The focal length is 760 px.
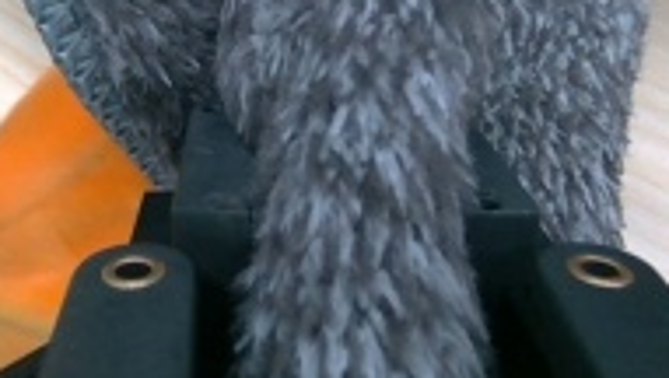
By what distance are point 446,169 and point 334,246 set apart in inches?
0.57

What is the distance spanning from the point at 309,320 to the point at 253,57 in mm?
33

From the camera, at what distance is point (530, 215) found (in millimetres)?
81

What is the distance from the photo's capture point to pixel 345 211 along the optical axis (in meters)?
0.074

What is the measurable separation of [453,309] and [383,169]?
0.015 m

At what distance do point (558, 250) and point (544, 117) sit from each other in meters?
0.040

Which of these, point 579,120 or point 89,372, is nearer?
point 89,372

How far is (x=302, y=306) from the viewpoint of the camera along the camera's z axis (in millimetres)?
72

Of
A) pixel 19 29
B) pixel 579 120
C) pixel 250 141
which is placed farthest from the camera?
pixel 19 29

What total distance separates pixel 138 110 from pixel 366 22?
33 mm

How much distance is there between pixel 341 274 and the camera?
0.072m

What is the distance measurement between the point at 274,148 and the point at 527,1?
0.199 ft

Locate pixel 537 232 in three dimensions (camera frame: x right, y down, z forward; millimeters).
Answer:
(21, 4, 82)

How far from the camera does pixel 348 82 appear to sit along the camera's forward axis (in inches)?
3.12

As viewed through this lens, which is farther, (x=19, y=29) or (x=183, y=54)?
(x=19, y=29)

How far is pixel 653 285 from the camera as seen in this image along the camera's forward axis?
0.073 metres

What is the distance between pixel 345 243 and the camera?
0.073 meters

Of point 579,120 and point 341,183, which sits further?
point 579,120

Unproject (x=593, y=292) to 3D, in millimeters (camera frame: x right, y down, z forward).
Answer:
(23, 9, 72)

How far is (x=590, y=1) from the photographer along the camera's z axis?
0.126 m

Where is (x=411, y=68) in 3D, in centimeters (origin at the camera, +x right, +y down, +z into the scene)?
(0.8, -1.3, 8.0)

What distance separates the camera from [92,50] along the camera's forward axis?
3.60 inches

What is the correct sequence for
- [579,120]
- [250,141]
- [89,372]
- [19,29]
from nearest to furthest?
[89,372] < [250,141] < [579,120] < [19,29]
